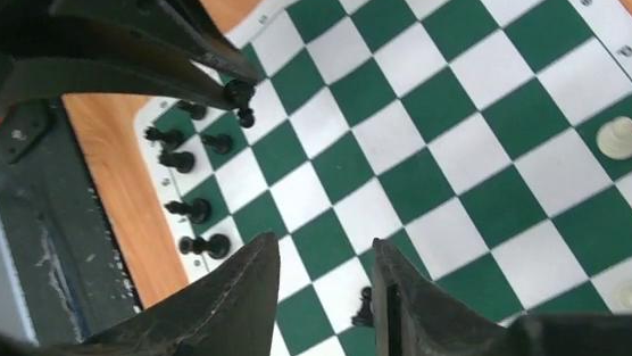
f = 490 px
1. Does the board seen at (x=439, y=96) appear on the left or right relative to the tool tip?
right
2. Does the white pawn seen at (x=617, y=138) sit on the left-hand side of the gripper in this picture? True or false?
False
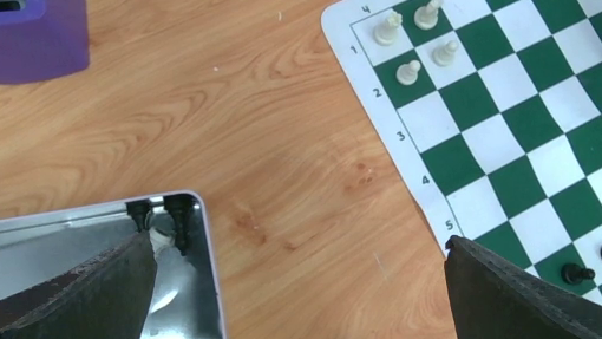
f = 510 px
3. Does the white pawn seen at (x=387, y=31) appear on the left or right relative to the tool tip?
right
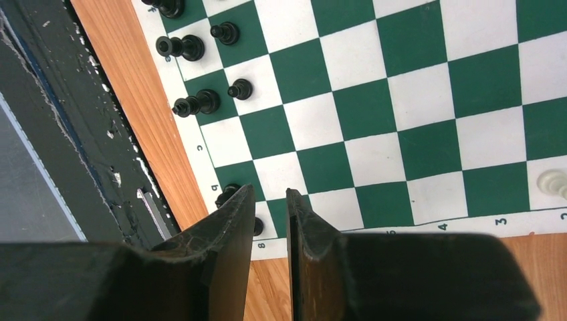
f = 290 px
4. Does the board seen at (x=400, y=120) appear on the left or right relative to the tool tip?
right
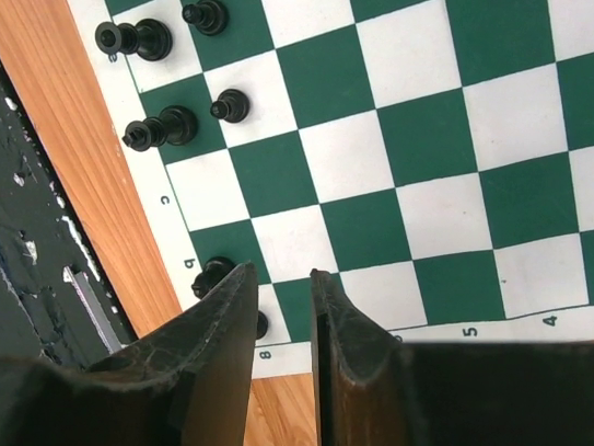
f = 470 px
5. Does the board seen at (x=493, y=149) appear on the left or right relative to the tool tip?
right
